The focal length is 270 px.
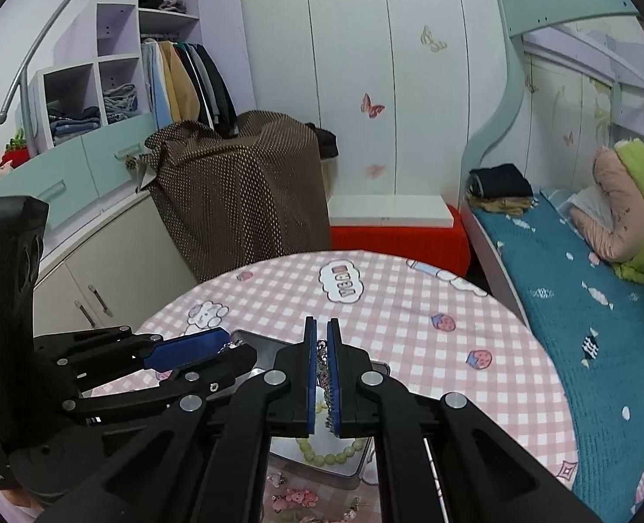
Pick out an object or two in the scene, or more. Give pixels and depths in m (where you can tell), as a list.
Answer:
- brown dotted cover (239, 192): 0.739 m
- silver chain (323, 385)

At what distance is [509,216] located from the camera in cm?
102.5

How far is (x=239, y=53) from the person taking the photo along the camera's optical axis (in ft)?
3.466

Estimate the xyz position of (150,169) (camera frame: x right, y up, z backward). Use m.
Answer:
(-0.616, 0.331, -0.786)

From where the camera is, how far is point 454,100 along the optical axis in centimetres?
106.7

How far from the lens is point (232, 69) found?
1105 millimetres

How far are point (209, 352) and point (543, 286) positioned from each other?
0.945 metres

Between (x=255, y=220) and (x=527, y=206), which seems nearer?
(x=255, y=220)

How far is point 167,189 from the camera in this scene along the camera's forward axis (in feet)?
2.688

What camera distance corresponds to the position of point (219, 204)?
0.810m

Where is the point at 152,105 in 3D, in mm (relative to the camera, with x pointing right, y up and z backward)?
(-684, 631, -800)

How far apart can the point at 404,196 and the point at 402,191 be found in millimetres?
41

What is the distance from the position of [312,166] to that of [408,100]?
2.124 feet

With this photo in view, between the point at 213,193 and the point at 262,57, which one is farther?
the point at 262,57

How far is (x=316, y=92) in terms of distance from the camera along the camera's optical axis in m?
1.192

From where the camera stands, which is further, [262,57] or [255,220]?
[262,57]

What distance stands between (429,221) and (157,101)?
1.298 meters

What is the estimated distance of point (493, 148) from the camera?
1.134 metres
